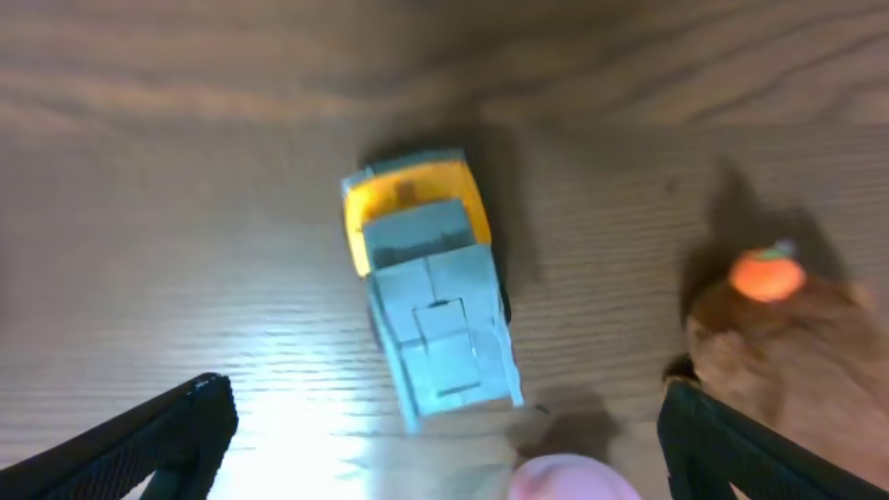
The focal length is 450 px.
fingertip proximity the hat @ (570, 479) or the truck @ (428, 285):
truck
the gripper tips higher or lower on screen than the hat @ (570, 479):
higher
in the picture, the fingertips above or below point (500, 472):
above
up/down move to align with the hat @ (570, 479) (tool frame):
13.5 cm down
